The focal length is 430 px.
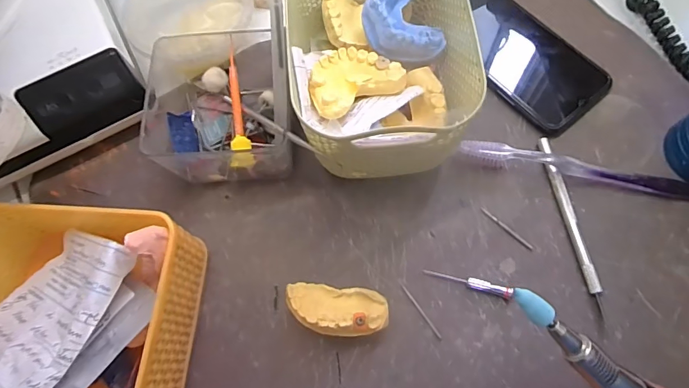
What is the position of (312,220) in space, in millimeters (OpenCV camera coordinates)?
(-24, 20, 318)

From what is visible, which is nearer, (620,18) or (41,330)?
(41,330)

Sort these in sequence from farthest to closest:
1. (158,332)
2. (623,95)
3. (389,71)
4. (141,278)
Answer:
(623,95), (389,71), (141,278), (158,332)

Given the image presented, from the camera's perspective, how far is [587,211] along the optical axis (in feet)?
1.01

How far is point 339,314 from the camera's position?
26.7 cm

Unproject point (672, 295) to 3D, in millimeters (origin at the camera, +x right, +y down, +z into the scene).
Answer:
(219, 68, 287)

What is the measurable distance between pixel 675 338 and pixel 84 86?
0.43 m

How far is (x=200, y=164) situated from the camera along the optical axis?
31.7cm

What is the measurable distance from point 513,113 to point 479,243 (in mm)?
112

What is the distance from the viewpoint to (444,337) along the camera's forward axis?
0.28 meters

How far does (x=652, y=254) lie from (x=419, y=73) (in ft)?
0.68

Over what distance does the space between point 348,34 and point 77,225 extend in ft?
0.80

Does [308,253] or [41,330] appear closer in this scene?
[41,330]

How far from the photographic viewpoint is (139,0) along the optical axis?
350 mm

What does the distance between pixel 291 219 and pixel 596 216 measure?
0.22 metres

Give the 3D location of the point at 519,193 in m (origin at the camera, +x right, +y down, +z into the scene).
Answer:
(0.130, -0.001, 0.319)

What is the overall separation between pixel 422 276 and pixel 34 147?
0.28 m

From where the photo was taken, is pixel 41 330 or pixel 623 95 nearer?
pixel 41 330

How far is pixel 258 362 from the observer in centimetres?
28.4

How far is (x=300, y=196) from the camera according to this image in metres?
0.33

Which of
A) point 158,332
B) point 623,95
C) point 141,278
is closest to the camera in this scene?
point 158,332

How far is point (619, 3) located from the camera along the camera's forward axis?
373 millimetres

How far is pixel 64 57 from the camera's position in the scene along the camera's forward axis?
300 millimetres
